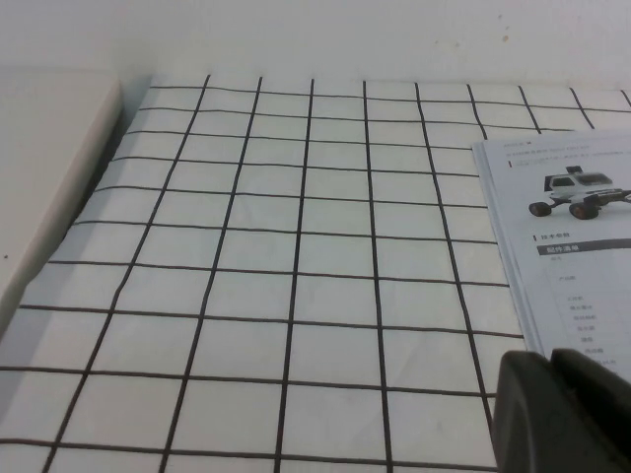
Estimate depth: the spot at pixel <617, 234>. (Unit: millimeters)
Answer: 398 millimeters.
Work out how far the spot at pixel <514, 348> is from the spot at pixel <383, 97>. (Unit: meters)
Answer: 0.314 meters.
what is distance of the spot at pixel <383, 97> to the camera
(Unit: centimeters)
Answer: 57.1 centimeters.
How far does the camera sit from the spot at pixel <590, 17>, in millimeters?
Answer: 542 millimeters.
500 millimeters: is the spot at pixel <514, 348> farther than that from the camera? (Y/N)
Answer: N.
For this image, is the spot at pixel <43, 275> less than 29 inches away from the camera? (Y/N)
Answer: Y.
